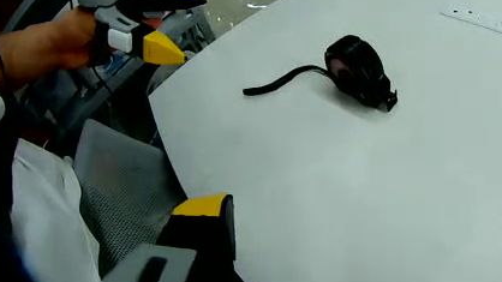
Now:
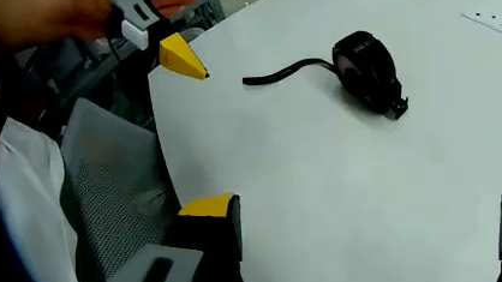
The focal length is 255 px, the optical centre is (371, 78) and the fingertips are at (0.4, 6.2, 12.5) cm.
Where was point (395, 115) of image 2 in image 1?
[387, 107]
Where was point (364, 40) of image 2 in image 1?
[353, 42]
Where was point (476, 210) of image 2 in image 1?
[473, 200]
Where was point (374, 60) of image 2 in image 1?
[363, 61]
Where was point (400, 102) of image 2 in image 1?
[390, 95]
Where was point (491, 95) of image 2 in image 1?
[474, 83]
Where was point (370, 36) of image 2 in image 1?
[357, 39]
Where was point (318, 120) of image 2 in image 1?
[316, 121]
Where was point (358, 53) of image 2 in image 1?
[349, 54]
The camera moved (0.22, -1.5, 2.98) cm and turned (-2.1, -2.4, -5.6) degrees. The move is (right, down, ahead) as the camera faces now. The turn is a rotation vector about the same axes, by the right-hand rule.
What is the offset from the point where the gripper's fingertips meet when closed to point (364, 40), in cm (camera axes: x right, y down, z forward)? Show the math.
Match in image 1: (353, 42)
Lens distortion: small
Corrected for the turn = (353, 42) rotated by (2.1, 2.4, 5.6) degrees = (368, 31)
Shift in y = 31 − 40 = -9 px, too small to triangulate
Depth ≈ 29.7 cm
Right of the camera = (x − centre x) × depth ÷ focal length = (364 − 371) × 29.7 ÷ 255 = -0.8 cm
Down from the camera = (y − centre y) × depth ÷ focal length = (40 − 78) × 29.7 ÷ 255 = -4.4 cm
Offset = (right, down, depth) − fingertips = (-0.8, -4.4, 29.7) − (0.4, 6.2, 12.5) = (-1.2, -10.6, 17.2) cm
Between the fingers? no
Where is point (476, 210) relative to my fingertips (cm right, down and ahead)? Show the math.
Match in image 1: (473, 200)
Lens distortion: too large to triangulate
Depth ≈ 22.4 cm
Right of the camera ≈ 10.9 cm
Down from the camera ≈ 13.9 cm
Offset = (right, down, depth) − fingertips = (10.9, 13.9, 22.4) − (0.4, 6.2, 12.5) = (10.5, 7.7, 9.9) cm
Between the fingers? no
